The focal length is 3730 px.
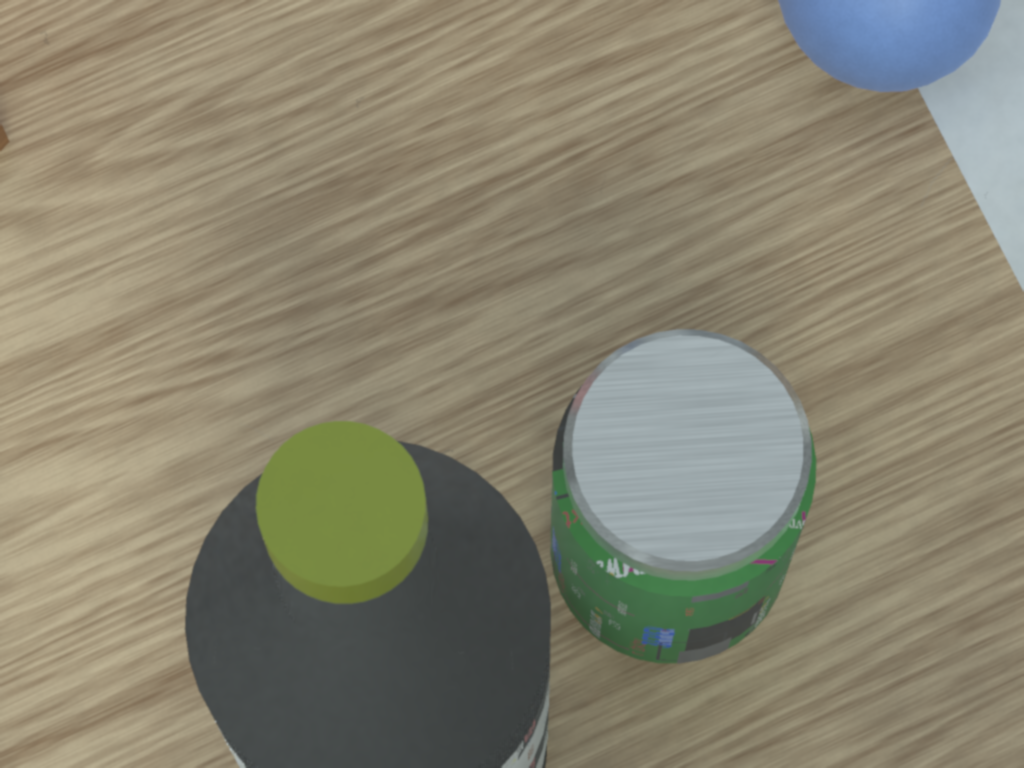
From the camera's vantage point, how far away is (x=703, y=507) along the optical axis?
84.4cm

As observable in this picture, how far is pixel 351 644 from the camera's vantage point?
2.335 feet

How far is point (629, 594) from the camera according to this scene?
2.860ft

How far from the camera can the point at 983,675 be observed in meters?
0.96

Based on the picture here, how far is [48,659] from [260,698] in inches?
8.77

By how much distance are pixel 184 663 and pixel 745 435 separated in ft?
0.61

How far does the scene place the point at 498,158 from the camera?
0.99m

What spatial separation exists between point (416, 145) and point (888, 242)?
128 millimetres

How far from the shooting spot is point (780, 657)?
0.96 m

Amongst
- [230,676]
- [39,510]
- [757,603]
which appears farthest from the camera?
[39,510]

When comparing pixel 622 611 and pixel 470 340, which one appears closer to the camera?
pixel 622 611

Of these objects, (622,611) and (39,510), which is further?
(39,510)

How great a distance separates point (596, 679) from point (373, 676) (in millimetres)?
236

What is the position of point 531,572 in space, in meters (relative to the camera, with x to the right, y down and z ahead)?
(0.004, 0.039, 0.767)

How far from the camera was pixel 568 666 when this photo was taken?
0.96m

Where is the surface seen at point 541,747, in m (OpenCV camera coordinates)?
(0.007, 0.085, 0.875)

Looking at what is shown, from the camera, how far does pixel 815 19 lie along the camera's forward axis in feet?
3.13

